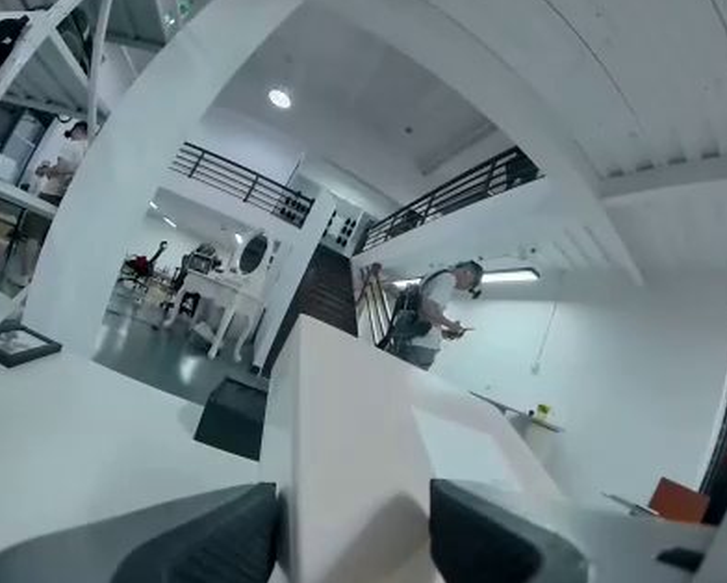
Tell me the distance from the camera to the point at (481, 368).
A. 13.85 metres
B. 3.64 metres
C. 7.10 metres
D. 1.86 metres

B

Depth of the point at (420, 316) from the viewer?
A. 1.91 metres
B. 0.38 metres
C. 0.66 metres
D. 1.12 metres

A

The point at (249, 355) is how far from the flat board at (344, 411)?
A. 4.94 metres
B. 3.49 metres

B

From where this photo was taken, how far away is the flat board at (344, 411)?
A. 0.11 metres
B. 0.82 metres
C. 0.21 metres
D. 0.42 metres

A

